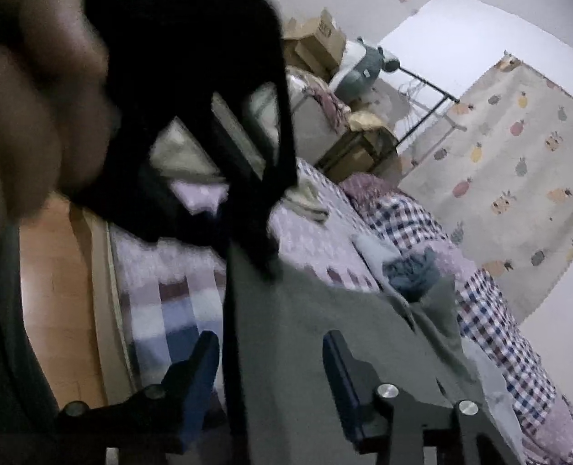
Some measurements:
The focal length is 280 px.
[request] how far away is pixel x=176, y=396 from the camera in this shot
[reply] 7.0 centimetres.
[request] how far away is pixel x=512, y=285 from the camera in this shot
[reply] 103.4 centimetres.
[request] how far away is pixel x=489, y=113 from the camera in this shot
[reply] 128.3 centimetres.
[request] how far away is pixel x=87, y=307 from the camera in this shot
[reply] 52.3 centimetres.
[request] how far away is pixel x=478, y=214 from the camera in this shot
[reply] 122.9 centimetres.
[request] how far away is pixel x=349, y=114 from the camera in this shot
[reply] 132.4 centimetres.
